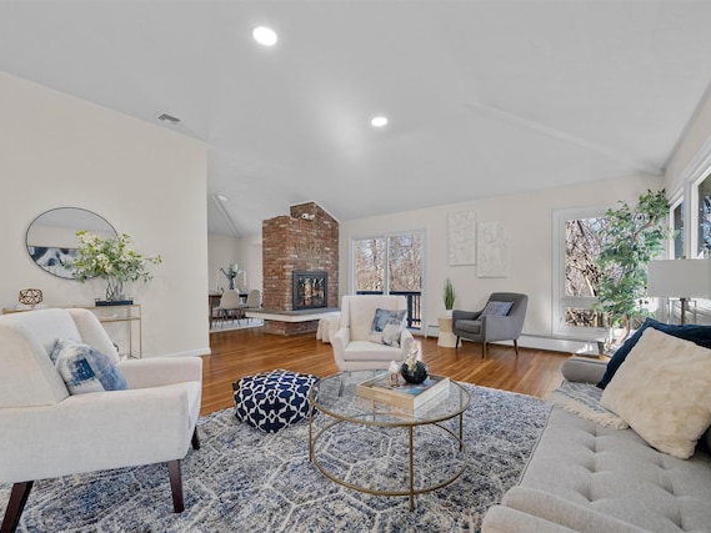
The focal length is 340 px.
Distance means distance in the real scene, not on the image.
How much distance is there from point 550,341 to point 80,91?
21.3 feet

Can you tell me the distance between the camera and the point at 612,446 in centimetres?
133

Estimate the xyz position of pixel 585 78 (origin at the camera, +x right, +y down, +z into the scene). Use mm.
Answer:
(1849, -1513, 2697)

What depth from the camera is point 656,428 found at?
130 centimetres

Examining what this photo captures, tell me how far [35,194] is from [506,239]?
5842mm

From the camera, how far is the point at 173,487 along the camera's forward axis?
5.26 feet

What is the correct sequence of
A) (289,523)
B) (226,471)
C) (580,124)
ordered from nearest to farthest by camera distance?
(289,523)
(226,471)
(580,124)

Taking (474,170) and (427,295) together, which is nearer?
(474,170)

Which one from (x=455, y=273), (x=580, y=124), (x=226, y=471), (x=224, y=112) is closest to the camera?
(x=226, y=471)

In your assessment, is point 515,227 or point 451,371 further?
point 515,227

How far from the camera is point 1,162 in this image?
131 inches

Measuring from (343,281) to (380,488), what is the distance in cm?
587

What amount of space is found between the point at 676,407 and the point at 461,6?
2.61 metres

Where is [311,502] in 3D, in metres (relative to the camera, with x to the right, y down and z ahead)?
(-0.21, 1.14, 1.66)

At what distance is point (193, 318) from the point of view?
4.67 m

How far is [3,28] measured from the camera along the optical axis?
2939 millimetres

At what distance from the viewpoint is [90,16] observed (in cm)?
285

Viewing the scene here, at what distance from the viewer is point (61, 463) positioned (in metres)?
1.49

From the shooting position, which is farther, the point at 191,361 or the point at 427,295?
the point at 427,295

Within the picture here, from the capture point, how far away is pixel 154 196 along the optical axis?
14.2 feet

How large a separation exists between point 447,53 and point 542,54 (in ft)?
2.38

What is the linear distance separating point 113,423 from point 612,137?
4.69 m

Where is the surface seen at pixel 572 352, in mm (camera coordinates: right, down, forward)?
(3013, 1193, 4652)
